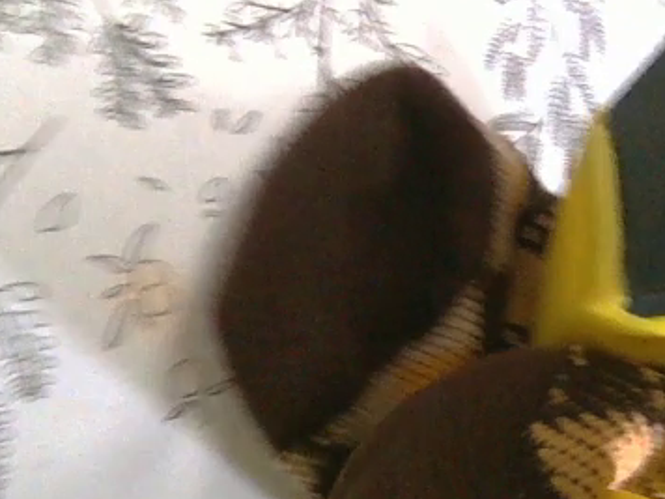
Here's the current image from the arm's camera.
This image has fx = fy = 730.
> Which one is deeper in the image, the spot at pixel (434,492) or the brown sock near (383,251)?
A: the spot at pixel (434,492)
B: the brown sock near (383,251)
B
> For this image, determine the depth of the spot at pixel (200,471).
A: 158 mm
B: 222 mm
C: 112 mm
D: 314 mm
C
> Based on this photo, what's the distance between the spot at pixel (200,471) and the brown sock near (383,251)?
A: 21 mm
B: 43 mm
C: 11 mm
B
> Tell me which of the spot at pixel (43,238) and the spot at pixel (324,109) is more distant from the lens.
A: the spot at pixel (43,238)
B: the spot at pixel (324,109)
B
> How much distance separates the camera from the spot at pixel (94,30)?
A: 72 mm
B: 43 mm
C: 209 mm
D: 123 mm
D
